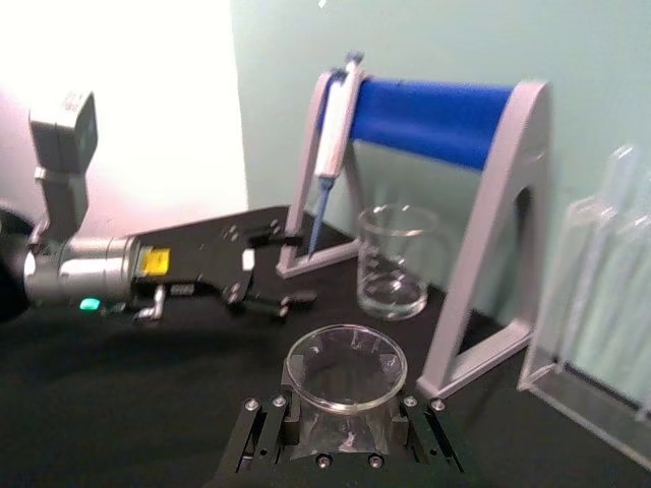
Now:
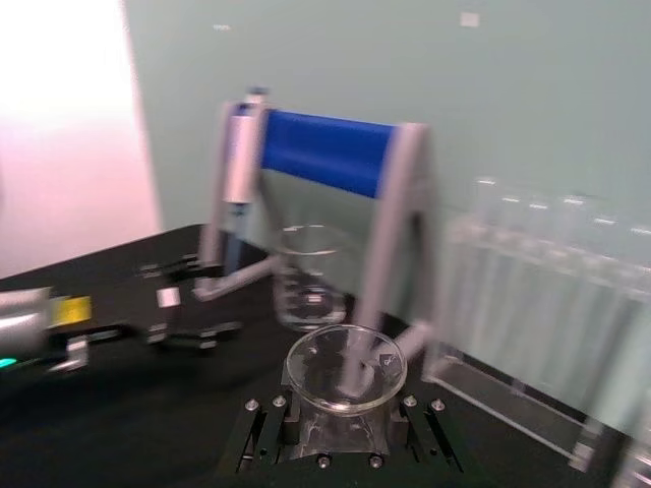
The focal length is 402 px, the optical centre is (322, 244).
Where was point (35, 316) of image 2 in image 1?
[120, 262]
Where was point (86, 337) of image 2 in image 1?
[164, 287]
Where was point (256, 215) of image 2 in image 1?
[342, 196]
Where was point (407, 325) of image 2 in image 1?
[498, 325]
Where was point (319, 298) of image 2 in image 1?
[402, 286]
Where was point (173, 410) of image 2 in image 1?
[244, 377]
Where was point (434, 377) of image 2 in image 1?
[530, 384]
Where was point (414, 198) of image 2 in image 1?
[524, 171]
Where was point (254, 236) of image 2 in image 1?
[339, 219]
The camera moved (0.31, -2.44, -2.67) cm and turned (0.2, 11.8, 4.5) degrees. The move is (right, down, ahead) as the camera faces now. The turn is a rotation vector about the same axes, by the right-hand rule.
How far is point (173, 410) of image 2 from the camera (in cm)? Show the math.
In image 1: (244, 377)
Lens distortion: small
Without the rotation = (244, 377) rotated by (-0.2, -11.8, -4.5) degrees = (165, 396)
Shift in y = 396 - 410 = -14 px
Pixels from centre = 396 - 244 = 152 px
Depth = (focal length * move down - pixels from centre * move ahead) / shift = (402 * (-2.44) - 152 * (-2.67)) / (-14) = (-980.88 - (-405.84)) / (-14) = -575.04 / (-14) = 41.1 cm
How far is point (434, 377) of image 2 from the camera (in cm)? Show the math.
In image 1: (530, 384)
Lens distortion: small
Without the rotation = (530, 384) rotated by (-0.2, -11.8, -4.5) degrees = (443, 362)
Shift in y = 362 - 377 = -15 px
Pixels from centre = 362 - 244 = 118 px
Depth = (focal length * move down - pixels from centre * move ahead) / shift = (402 * (-2.44) - 118 * (-2.67)) / (-15) = (-980.88 - (-315.06)) / (-15) = -665.82 / (-15) = 44.4 cm
